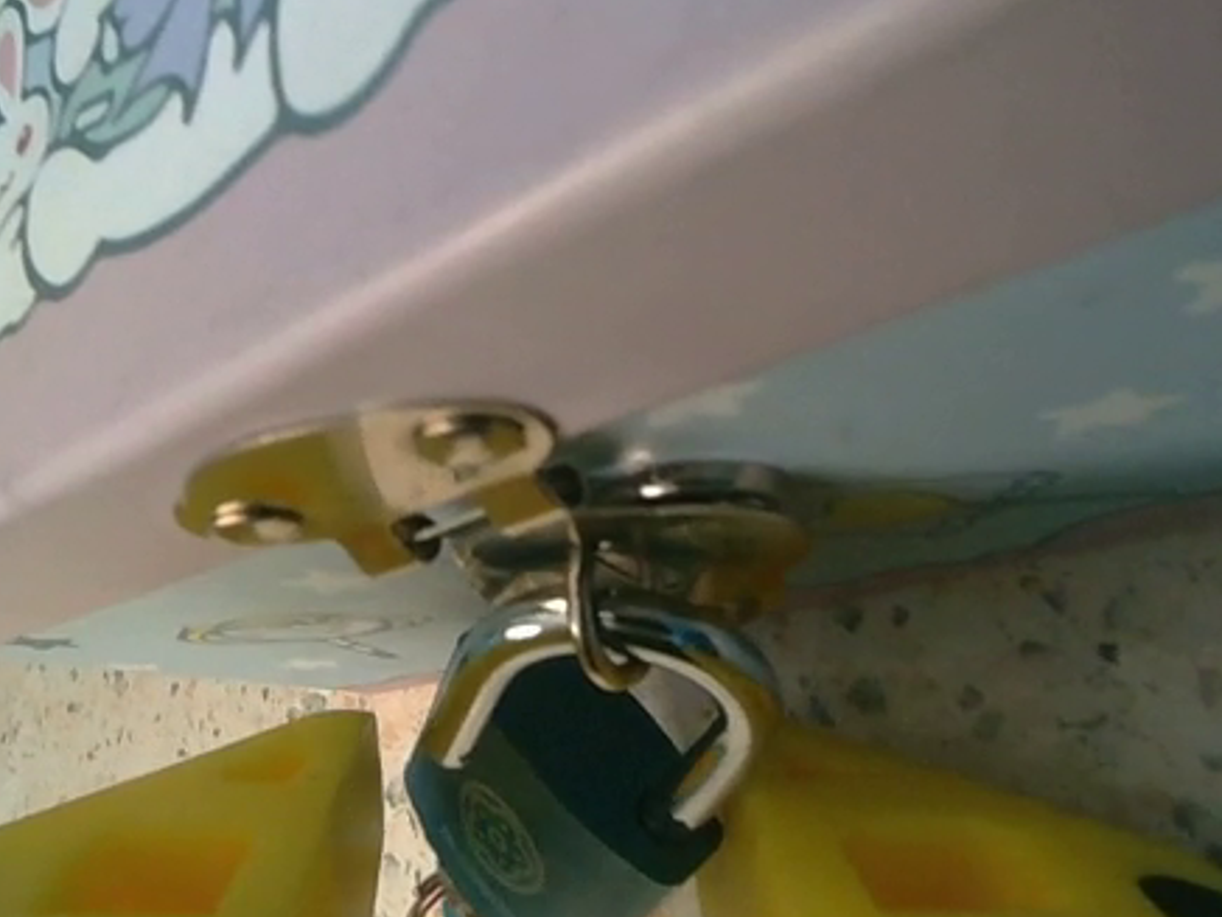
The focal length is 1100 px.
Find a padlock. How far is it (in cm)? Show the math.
Location: (561, 809)
Edges: (429, 717), (718, 841)
Span in pixels = sqrt((718 - 429)**2 + (841 - 717)**2) = 314 px
Real span ~ 2.4 cm
Depth = focal length * real span / span in pixels = 1100 * 2.4 / 314 = 8.4 cm
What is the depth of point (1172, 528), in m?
0.08
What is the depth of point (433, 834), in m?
0.08
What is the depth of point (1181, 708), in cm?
8.1
